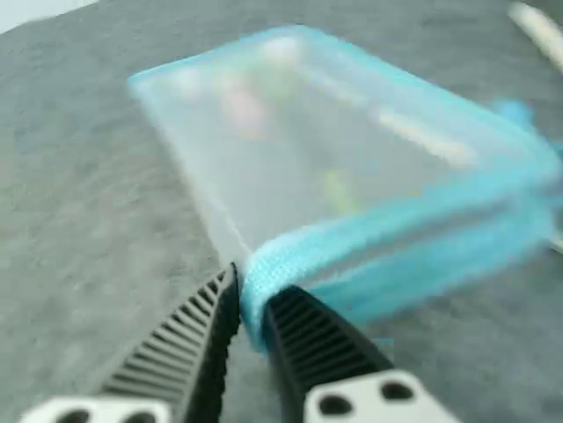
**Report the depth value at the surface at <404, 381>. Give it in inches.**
2.9 in.

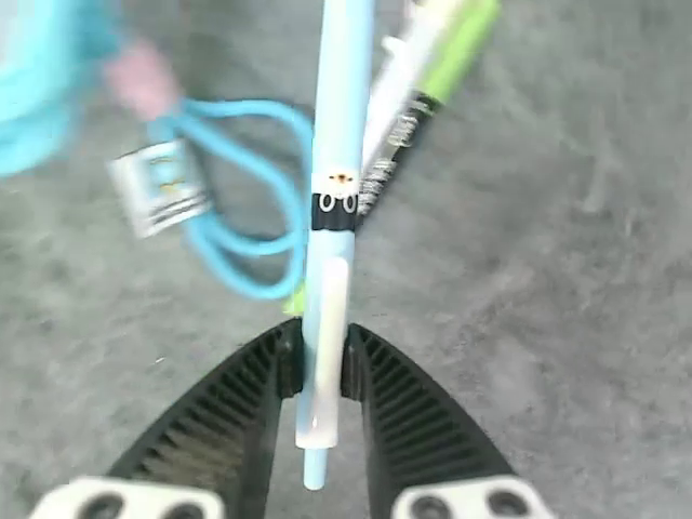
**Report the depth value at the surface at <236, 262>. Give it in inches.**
8.0 in.

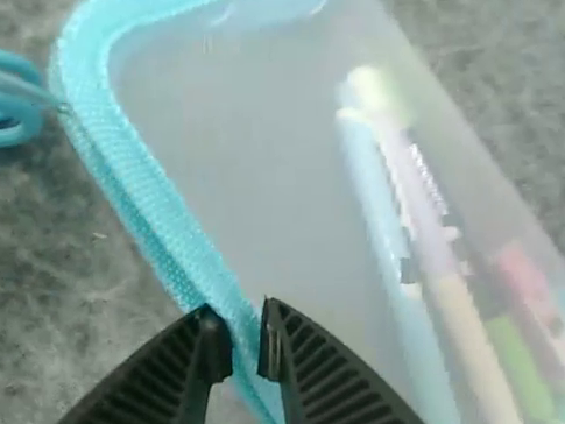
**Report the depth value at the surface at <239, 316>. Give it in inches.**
5.1 in.

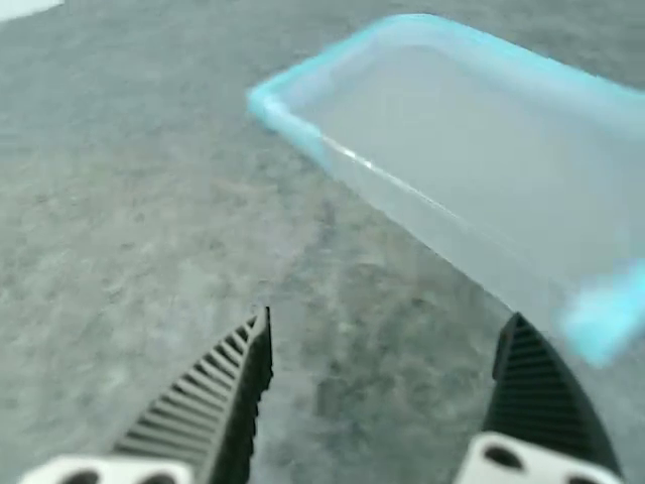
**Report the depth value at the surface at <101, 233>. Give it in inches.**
10.1 in.

